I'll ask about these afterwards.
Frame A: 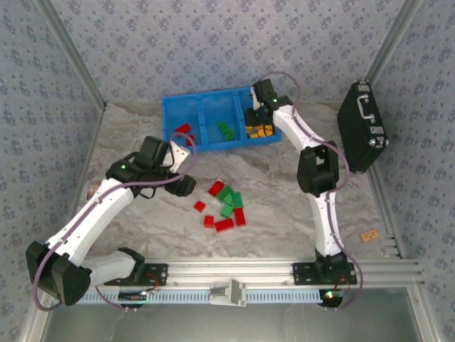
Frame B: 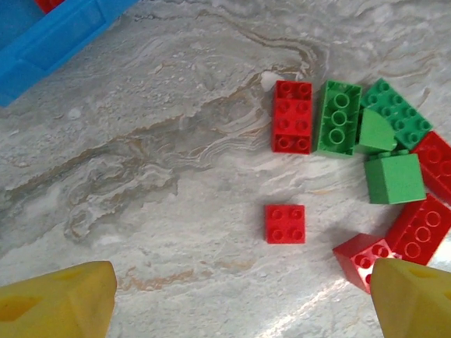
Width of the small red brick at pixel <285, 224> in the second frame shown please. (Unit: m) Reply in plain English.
To grasp the small red brick at pixel <285, 224> in the second frame shown, the gripper must open about 0.034 m.
